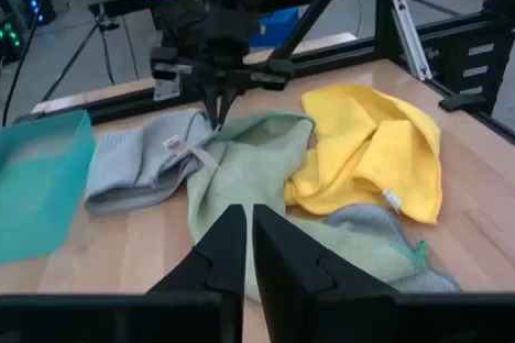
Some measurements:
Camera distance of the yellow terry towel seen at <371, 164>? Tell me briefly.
Maybe 39.0 centimetres.
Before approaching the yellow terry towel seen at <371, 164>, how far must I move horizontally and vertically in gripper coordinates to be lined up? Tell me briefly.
The gripper should go 15.9 centimetres right and 8.1 centimetres down.
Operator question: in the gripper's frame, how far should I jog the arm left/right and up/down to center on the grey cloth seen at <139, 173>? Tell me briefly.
Move 11.4 centimetres left and 12.3 centimetres down.
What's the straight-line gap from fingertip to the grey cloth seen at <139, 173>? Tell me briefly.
My estimate: 38.4 centimetres.
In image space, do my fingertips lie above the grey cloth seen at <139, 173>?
No.
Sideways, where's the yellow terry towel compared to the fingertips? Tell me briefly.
That's 15.9 centimetres right.
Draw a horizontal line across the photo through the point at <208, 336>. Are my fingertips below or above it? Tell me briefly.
In the photo, the fingertips are above the point at <208, 336>.
